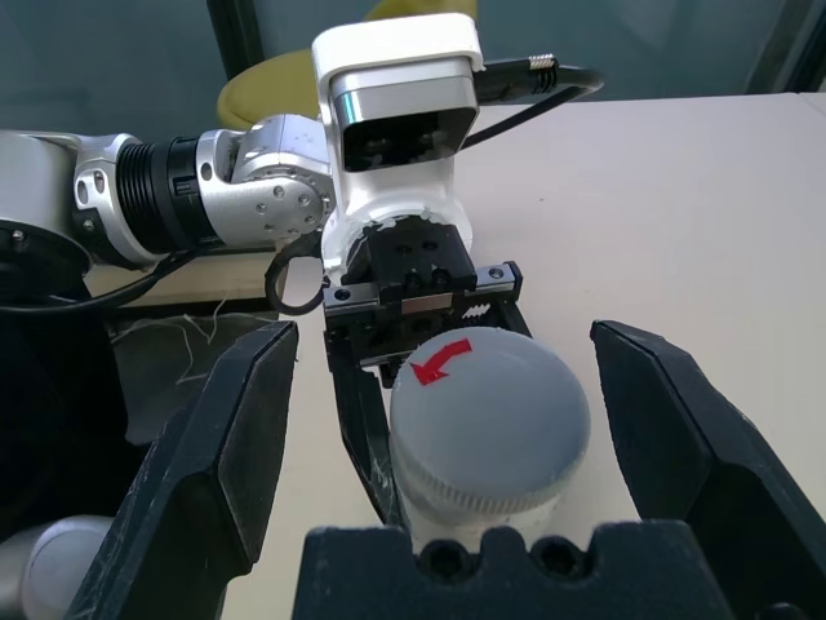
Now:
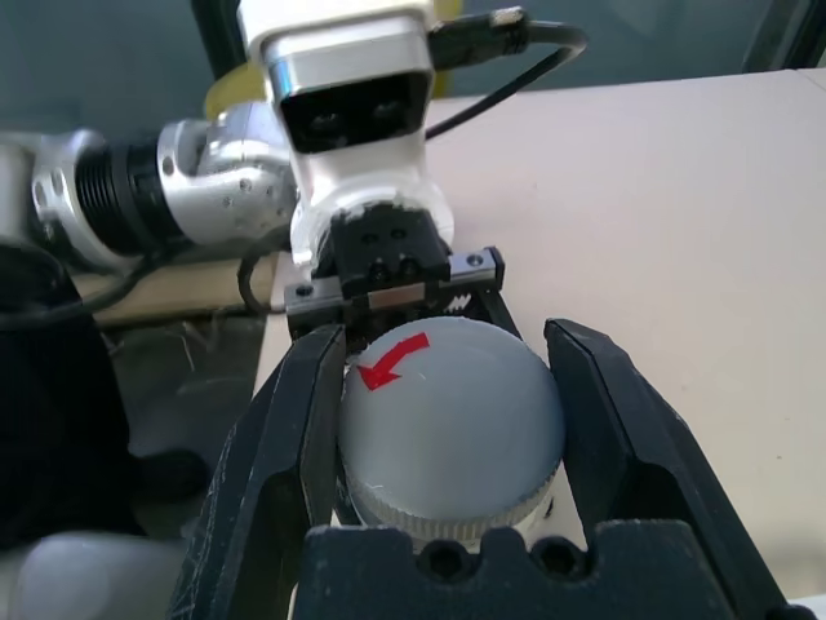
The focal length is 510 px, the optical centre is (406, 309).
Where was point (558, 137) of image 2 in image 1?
[567, 150]
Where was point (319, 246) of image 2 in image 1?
[350, 253]
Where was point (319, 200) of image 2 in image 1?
[353, 211]
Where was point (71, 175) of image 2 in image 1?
[112, 174]
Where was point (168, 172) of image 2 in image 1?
[206, 177]
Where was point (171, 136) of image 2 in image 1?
[209, 143]
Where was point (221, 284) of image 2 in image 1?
[226, 279]
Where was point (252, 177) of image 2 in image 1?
[285, 186]
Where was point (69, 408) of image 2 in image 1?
[72, 395]
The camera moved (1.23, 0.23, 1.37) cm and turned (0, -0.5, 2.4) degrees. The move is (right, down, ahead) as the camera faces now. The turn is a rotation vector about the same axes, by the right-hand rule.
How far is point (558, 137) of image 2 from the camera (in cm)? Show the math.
Match in image 1: (567, 150)
Lens distortion: small
With the camera's turn undone = (567, 150) rotated by (0, 0.5, -2.4) degrees = (565, 143)
Parallax in x = 565 − 558 = 7 px, too small to triangulate
Estimated depth ≈ 54.5 cm
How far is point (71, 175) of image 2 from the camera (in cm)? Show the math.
Match in image 1: (112, 174)
Lens distortion: small
With the camera's turn undone = (112, 174) rotated by (0, 0.5, -2.4) degrees = (113, 187)
Parallax in x = 113 − 71 = 42 px
Pixels from centre = 113 − 406 = -293 px
Depth = (focal length × move right − pixels from centre × move ahead) ÷ parallax = (510 × 1.23 − (-293) × 1.37) ÷ 42 = (627.3 − (-401.41)) ÷ 42 = 1028.71 ÷ 42 = 24.5 cm
